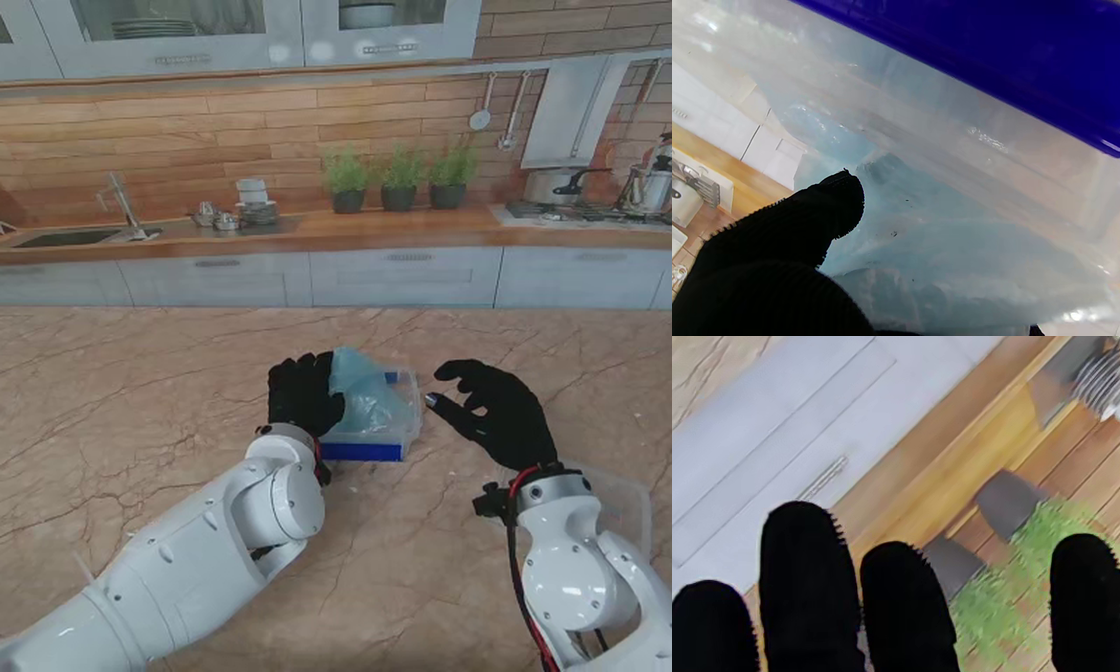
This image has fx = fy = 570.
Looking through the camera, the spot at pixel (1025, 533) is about 0.495 m away.
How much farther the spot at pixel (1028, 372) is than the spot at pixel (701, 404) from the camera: 0.070 m.
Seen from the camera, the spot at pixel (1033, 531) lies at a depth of 0.496 m.
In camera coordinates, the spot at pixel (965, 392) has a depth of 0.527 m.
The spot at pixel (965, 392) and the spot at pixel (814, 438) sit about 0.140 m from each other.
